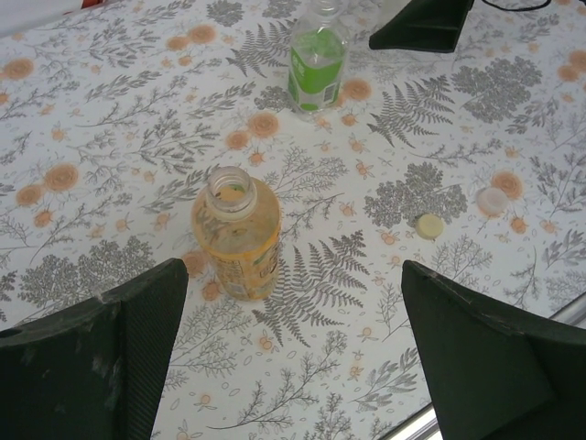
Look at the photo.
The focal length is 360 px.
Query: Turn this picture upside down. Is the amber-yellow bottle at 235,234 then on the left or right of the white cap at 492,200?
Result: right
Query: If you stood in front of the camera, facing it, which way, left or right, would you turn your head to look straight at the white cap at 492,200?
Result: left
Query: To make the yellowish cap at 428,225's bounding box enclose the amber-yellow bottle at 235,234 as well, do you extend it on the left or right side?
Result: left
Query: Would moving the short green-labelled bottle at 318,64 a bit to the left, as the camera sees it, bring it sideways closer to the yellowish cap at 428,225?
Result: no
Query: If the photo were read like a map with north at the top, which of the white cap at 492,200 or the short green-labelled bottle at 318,64 would be further south?
Result: the white cap
